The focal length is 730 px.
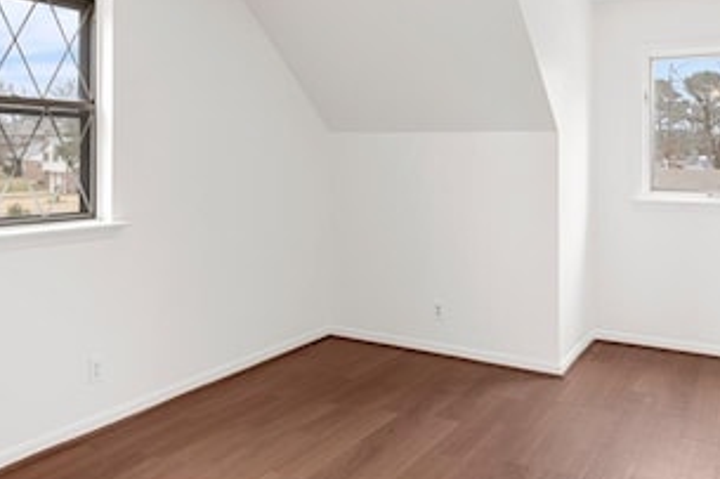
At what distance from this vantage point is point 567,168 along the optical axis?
4796 millimetres

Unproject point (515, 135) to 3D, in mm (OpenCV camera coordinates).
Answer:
(965, -669, 4699)

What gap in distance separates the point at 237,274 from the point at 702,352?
10.4 ft

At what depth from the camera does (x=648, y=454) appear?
12.0 ft

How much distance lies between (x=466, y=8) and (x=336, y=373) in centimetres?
232

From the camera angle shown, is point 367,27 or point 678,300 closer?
point 367,27

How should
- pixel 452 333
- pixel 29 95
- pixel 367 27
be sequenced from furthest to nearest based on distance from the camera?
pixel 452 333
pixel 367 27
pixel 29 95

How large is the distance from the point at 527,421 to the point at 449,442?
20.7 inches

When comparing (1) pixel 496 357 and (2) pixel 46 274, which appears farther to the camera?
(1) pixel 496 357

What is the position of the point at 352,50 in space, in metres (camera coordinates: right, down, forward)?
(-0.05, -1.20, 4.54)

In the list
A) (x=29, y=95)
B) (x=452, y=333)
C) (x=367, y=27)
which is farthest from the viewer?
(x=452, y=333)

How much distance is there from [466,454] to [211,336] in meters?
1.61

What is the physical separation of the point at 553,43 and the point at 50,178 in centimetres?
295

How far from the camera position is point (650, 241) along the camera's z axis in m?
5.40

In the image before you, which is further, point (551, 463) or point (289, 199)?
point (289, 199)

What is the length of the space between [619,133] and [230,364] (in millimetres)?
3161

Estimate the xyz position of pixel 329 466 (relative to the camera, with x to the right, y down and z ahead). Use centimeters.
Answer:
(-15, 98, 337)

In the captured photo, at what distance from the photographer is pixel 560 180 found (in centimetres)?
465

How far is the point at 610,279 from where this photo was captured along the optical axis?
220 inches

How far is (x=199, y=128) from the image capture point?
4.11m

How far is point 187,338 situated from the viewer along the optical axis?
4.15 meters

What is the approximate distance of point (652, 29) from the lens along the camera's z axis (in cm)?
522

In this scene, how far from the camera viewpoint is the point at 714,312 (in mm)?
5276
